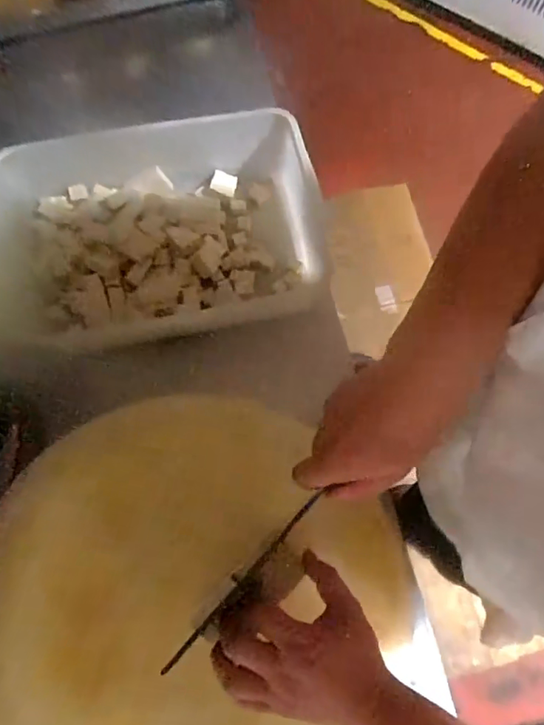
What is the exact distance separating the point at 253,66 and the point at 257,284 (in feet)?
1.85

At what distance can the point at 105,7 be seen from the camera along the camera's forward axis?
0.83m

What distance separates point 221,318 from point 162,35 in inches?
23.28

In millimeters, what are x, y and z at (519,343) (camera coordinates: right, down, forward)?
(163, -13, 321)

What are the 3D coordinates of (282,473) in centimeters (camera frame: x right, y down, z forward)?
(1.3, 13.1, 58.6)

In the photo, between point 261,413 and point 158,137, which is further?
point 158,137

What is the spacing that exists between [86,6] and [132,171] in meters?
0.35

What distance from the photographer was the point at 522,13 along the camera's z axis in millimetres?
1848

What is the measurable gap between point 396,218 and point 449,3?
0.98 m

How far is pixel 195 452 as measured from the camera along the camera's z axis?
1.913 feet

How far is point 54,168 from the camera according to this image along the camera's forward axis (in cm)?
66.9

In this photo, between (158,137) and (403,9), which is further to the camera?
(403,9)

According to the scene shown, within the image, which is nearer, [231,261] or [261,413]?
[261,413]

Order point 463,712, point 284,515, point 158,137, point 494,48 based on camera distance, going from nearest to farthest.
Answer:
point 284,515
point 158,137
point 463,712
point 494,48

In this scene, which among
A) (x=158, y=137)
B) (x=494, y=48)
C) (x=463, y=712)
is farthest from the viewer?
(x=494, y=48)

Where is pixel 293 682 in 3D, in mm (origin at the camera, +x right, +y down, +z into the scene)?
(18, 263, 405)

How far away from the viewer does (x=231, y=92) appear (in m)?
1.02

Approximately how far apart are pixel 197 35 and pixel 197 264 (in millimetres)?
531

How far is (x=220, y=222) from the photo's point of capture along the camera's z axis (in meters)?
0.71

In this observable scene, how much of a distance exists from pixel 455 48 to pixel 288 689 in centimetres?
230.4

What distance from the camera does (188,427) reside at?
0.58 m

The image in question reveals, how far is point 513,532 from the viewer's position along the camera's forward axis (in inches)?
11.62

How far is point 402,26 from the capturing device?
2.01m
